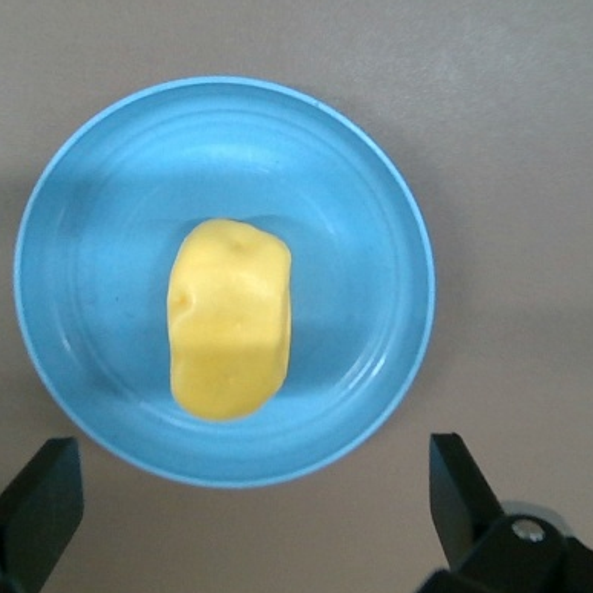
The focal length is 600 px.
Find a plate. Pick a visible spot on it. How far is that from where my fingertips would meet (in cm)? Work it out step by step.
Where the fingertips would meet: pixel (255, 448), depth ~ 16.4 cm
Plate: pixel (187, 152), depth ~ 28.0 cm
Forward = object depth - fingertip depth = 28.0 - 16.4 = 11.6 cm
Right of the fingertips ~ -4.0 cm
Down from the fingertips ~ -9.7 cm
Distance = sqrt(forward**2 + right**2 + down**2) = sqrt(11.6**2 + (-4.0)**2 + (-9.7)**2) = 15.6 cm
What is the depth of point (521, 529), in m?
0.10
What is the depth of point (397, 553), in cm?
31.9
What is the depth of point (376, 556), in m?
0.32
